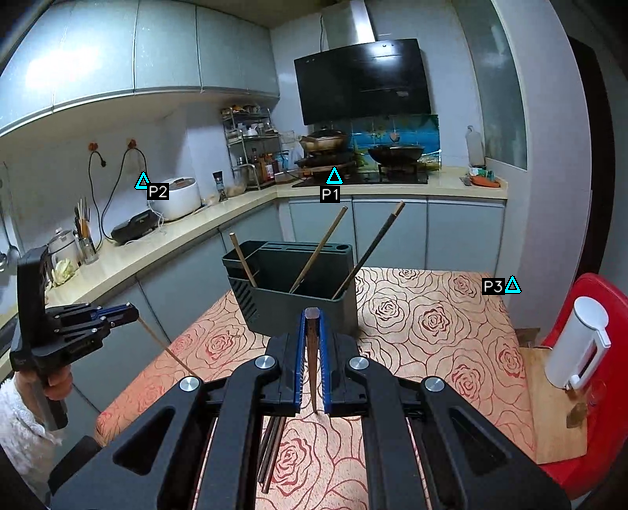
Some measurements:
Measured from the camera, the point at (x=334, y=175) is 53.2 in away.
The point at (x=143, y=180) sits 45.5 in from the camera.
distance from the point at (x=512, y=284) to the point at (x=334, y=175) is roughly 42.9 in
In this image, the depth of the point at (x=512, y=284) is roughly 27.8 in.
